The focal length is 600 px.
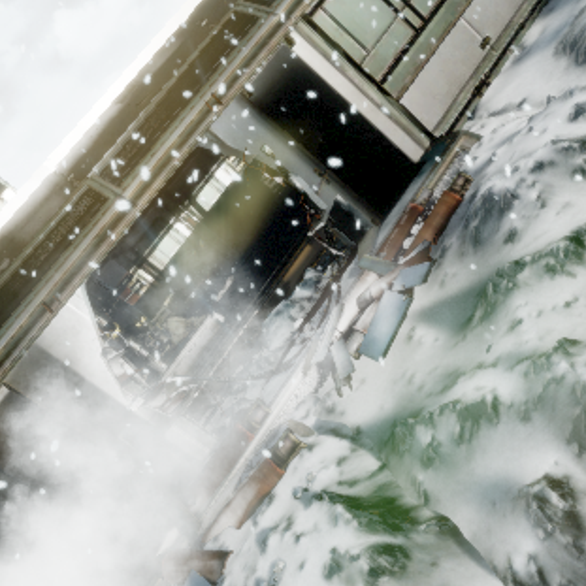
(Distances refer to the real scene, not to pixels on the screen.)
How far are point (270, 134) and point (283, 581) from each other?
5.40m

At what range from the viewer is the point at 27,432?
7.43 meters

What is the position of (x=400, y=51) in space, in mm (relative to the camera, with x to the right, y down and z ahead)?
(1597, -3629, 8848)

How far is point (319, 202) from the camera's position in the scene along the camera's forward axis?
26.2 feet

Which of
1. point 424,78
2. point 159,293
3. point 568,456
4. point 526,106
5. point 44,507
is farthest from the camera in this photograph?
point 159,293

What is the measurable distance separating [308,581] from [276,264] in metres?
10.1

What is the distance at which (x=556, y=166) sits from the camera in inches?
226

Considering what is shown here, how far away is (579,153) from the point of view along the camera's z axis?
222 inches

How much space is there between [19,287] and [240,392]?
6.15 metres

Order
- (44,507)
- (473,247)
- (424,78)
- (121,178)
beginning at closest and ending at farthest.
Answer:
(473,247)
(44,507)
(424,78)
(121,178)

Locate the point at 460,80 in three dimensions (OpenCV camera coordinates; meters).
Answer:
(2.58, -3.32, 9.19)

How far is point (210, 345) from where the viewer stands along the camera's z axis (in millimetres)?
14219

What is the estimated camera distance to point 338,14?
8513 mm

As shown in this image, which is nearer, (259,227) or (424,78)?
(424,78)

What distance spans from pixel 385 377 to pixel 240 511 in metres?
2.11

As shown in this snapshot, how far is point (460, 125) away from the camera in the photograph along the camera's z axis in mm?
9194

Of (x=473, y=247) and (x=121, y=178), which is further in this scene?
(x=121, y=178)

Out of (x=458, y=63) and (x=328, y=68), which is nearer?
(x=328, y=68)

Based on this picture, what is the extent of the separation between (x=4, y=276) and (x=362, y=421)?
17.2 ft

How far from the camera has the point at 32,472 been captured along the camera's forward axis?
24.6ft

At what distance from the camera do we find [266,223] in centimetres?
1640

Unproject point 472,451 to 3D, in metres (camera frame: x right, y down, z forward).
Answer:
(1.39, 1.21, 4.80)

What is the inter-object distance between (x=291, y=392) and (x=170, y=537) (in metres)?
2.20
